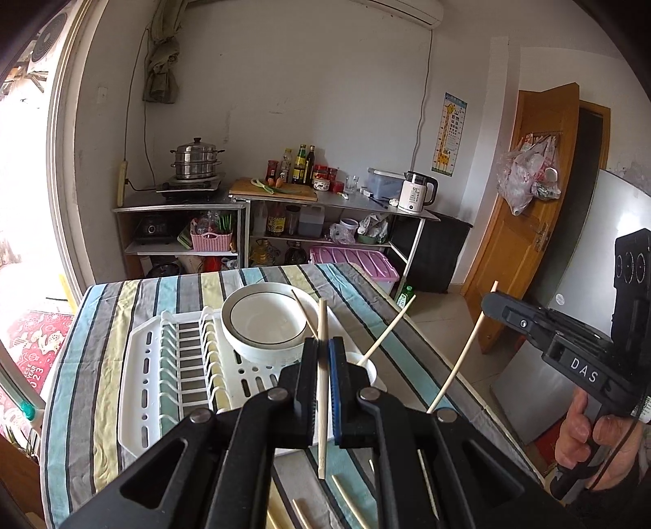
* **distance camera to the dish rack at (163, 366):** 31cm.
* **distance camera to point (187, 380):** 31cm.
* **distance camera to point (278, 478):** 23cm.
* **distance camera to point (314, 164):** 150cm.
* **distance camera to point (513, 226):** 139cm.
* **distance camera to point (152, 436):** 22cm.
